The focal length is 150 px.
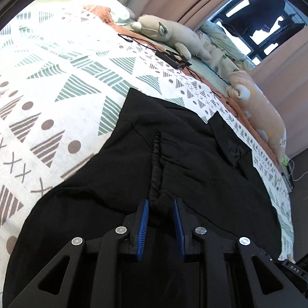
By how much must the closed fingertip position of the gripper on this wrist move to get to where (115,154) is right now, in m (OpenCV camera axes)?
(-0.043, -0.044, 0.012)

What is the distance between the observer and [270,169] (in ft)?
1.661

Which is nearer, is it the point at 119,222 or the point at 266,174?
the point at 119,222

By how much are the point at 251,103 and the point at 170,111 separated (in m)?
0.693

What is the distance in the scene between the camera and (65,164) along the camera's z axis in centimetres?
12.5

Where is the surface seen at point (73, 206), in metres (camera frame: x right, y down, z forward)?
(-0.065, 0.040, 0.097)

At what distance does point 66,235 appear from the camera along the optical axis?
0.080 meters

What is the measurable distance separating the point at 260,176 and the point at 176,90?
35.2 centimetres

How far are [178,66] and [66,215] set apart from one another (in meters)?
0.541

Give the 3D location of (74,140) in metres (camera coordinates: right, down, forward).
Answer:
(-0.088, -0.016, 0.143)

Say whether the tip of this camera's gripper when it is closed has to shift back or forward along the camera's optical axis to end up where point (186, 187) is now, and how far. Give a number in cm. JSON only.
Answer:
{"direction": "forward", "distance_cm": 3.2}

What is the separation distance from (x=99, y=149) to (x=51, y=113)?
0.079 metres

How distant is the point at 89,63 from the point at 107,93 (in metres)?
0.103

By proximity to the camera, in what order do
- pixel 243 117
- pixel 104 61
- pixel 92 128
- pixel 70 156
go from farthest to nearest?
pixel 243 117, pixel 104 61, pixel 92 128, pixel 70 156

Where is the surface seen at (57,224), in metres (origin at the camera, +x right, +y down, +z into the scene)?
(-0.072, 0.050, 0.080)

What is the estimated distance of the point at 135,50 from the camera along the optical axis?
363mm

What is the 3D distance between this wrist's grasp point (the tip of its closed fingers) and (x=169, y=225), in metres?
0.029

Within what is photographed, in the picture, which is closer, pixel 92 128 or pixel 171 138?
pixel 92 128

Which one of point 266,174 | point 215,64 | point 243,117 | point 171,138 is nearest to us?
point 171,138

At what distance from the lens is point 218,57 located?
3.325 feet

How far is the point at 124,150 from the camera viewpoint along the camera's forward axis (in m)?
0.150

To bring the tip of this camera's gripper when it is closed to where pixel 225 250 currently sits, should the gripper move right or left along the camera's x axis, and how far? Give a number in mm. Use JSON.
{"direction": "right", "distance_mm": 34}

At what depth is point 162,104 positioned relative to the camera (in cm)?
25.5

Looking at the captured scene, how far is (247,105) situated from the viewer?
655mm

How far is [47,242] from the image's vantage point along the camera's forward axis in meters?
0.068

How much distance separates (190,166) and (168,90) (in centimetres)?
22.2
